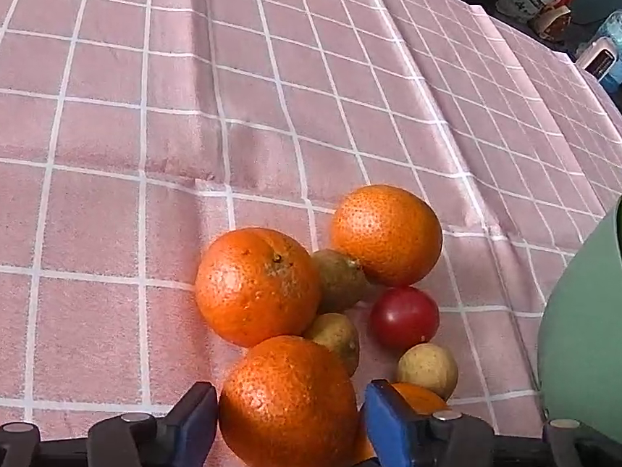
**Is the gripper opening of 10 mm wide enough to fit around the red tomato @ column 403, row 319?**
no

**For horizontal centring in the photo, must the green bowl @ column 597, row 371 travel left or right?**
left

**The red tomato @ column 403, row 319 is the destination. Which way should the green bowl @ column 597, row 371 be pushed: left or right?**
left

